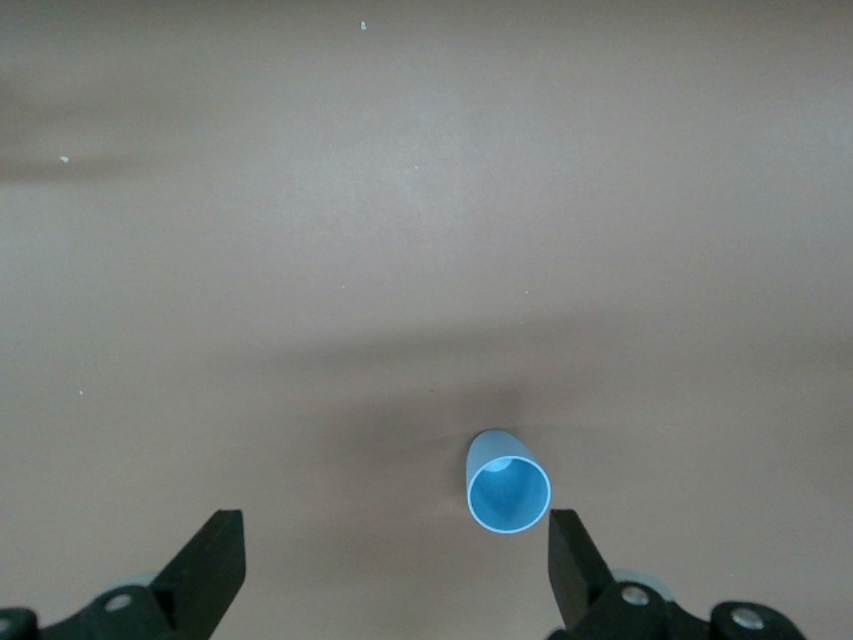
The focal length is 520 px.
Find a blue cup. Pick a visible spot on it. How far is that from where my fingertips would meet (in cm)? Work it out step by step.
Where the fingertips would meet: pixel (398, 521), depth ≈ 16.4 cm
Blue cup: pixel (508, 486), depth ≈ 55.6 cm
Forward = object depth − fingertip depth = 55.6 − 16.4 = 39.2 cm
Right of the fingertips ≈ 9.4 cm
Down from the fingertips ≈ 11.0 cm
Total distance = √(forward² + right² + down²) = √(39.2² + 9.4² + 11.0²) = 41.8 cm
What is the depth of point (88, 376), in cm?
55.6
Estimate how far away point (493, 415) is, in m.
0.576
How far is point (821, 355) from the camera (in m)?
0.573
